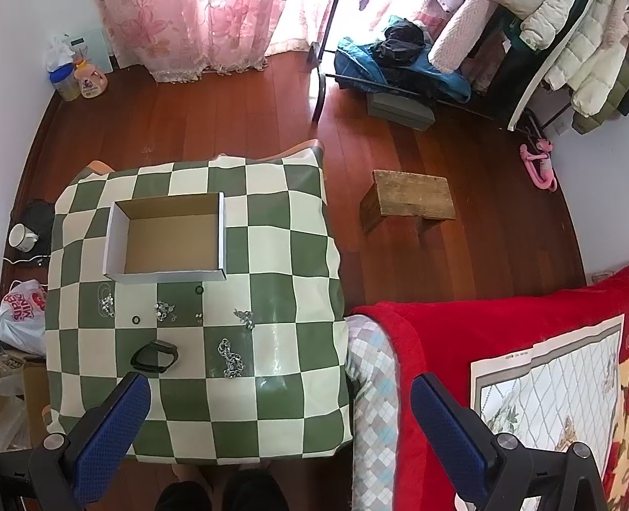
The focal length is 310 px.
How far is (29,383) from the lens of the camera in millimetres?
562

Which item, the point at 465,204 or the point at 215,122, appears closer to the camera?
the point at 215,122

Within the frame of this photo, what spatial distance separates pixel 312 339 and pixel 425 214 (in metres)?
0.611

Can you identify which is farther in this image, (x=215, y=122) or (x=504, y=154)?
(x=504, y=154)

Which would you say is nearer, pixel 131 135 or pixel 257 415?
pixel 257 415

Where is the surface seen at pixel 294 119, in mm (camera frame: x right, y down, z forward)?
(-72, -563, 1193)

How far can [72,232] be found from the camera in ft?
1.485

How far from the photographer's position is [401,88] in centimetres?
117.9

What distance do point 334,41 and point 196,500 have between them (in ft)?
5.731

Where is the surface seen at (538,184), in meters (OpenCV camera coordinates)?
(1.282, -0.435, 1.396)

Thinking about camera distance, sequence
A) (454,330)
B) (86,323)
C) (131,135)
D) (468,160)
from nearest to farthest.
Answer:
(86,323) → (454,330) → (131,135) → (468,160)

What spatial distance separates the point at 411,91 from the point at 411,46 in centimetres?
20.9

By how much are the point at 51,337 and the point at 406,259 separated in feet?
3.543

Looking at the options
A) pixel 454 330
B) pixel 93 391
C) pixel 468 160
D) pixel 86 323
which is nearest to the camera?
pixel 93 391

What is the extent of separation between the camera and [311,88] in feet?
4.175

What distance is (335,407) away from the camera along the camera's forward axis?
0.481m

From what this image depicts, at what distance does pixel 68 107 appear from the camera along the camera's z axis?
103.4 cm

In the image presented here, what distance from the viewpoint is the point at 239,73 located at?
1.234 m

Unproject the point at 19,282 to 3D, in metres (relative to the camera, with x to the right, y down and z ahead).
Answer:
(-1.071, 0.067, 0.748)

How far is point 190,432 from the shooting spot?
0.413 metres

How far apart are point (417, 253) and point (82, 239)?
1039 millimetres

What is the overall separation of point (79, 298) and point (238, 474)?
0.664m

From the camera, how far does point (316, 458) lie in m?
0.812
